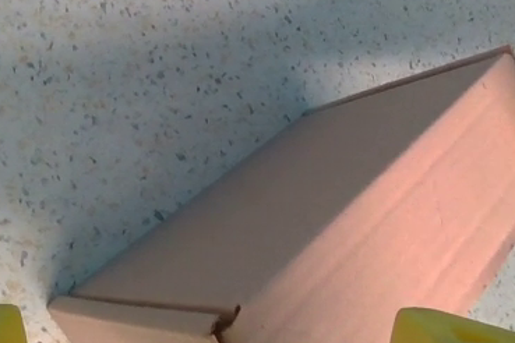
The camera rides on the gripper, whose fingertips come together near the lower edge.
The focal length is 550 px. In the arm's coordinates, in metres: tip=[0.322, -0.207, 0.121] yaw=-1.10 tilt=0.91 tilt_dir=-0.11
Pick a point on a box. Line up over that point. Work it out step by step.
Box: at (339, 233)
Going straight down, the gripper lands at: (20, 302)
Gap right in the picture ≈ 0.045 m
Gap up in the picture ≈ 0.020 m
Picture right, in the arm's axes = (cos(yaw), sin(yaw)) = (cos(-1.10), sin(-1.10)) = (0.454, -0.891)
Picture up, in the arm's axes = (-sin(yaw), cos(yaw)) = (0.891, 0.454)
Move = gap right × picture right + gap up × picture up = 0.045 × (0.454, -0.891) + 0.020 × (0.891, 0.454) = (0.038, -0.031) m
Target = tip + move = (0.322, -0.207) + (0.038, -0.031) = (0.360, -0.238) m
Length of the move = √(0.038² + (-0.031)²) = 0.049 m
Lined up before moving (within 0.02 m)? 0.049 ≥ 0.02, so no
